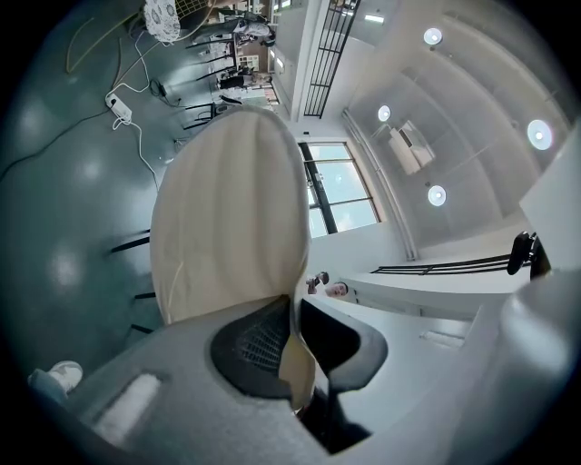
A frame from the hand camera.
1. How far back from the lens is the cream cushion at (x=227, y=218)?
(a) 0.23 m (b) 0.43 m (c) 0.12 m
c
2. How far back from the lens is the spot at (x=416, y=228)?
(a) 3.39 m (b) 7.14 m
a
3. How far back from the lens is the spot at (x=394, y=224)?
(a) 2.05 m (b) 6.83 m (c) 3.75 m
c
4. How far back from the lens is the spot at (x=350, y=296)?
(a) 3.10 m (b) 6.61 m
a
